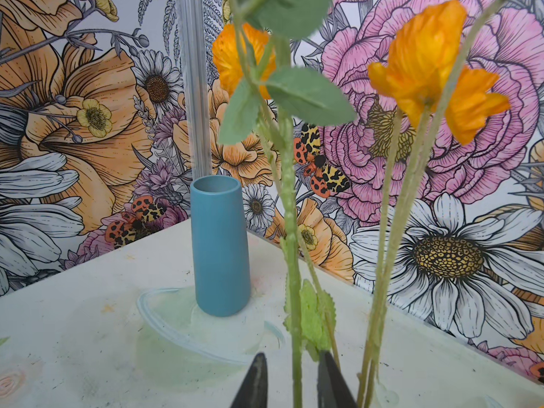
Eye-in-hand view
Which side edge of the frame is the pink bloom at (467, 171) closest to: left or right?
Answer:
Right.
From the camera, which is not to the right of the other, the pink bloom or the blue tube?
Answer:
The blue tube.
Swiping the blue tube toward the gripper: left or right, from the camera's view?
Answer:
Right.
